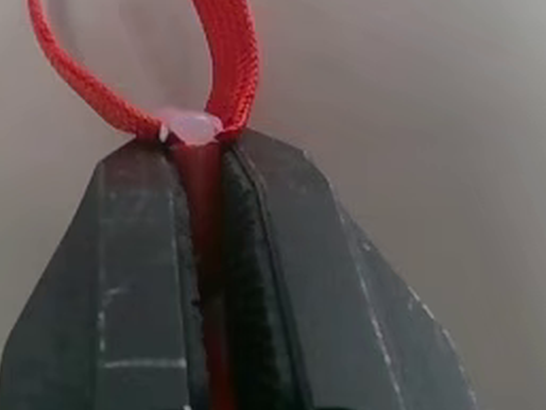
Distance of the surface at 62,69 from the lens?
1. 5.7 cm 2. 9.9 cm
2
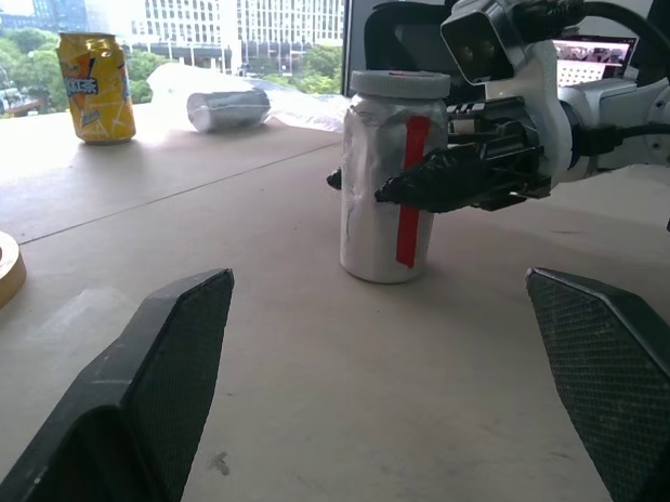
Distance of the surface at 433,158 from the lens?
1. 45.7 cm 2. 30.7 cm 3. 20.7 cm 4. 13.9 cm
3
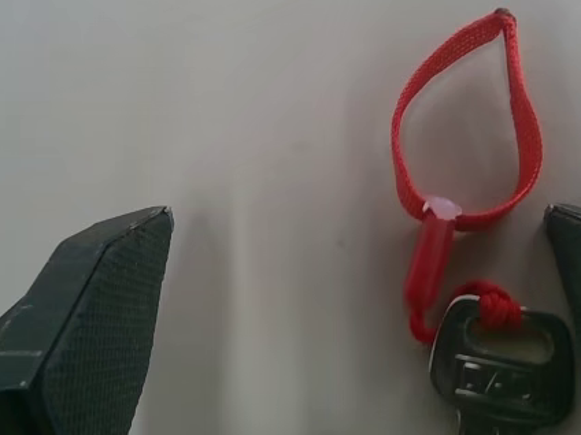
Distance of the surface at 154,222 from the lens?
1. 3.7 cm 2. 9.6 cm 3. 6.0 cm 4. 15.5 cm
2
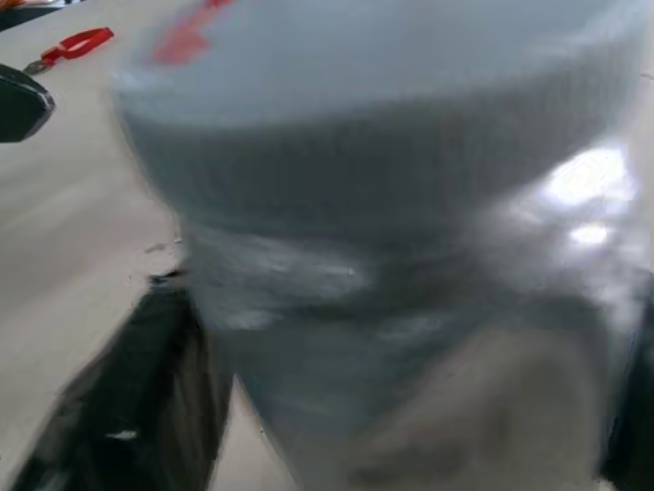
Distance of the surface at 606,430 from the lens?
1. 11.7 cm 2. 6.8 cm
2
